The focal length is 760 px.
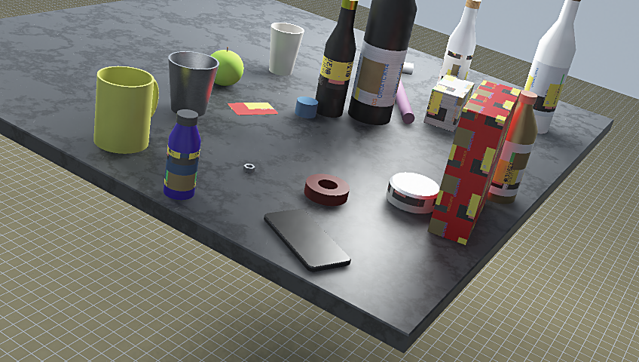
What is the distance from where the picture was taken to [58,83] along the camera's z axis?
4.611 feet

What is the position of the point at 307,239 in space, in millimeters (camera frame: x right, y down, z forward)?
(-17, 82, 1063)

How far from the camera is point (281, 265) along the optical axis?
1.01m

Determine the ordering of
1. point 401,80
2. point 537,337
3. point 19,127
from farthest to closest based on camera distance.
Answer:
point 537,337 → point 401,80 → point 19,127

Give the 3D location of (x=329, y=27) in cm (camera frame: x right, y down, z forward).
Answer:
(2.8, -42.0, 207.4)

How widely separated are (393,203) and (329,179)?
0.11 meters

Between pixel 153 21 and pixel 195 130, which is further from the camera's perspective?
pixel 153 21

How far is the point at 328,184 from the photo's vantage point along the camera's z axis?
1217mm

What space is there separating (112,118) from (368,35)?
526mm

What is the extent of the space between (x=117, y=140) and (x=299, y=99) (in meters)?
0.41

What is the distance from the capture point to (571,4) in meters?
1.53

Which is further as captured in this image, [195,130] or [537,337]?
[537,337]

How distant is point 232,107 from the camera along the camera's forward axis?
1.45 m

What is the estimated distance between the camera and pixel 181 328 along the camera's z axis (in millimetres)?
2301

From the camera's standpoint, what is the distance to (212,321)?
7.729ft

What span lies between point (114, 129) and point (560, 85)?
3.043ft

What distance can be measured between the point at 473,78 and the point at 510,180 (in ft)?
2.24

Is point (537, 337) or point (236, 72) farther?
point (537, 337)

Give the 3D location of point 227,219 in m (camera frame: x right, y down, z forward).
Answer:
(-0.131, 0.056, 1.086)

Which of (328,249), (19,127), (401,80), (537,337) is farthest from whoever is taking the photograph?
(537,337)

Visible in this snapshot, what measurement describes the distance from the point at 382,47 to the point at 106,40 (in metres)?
0.63

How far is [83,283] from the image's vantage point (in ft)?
7.90

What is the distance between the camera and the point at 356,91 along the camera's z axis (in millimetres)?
1499
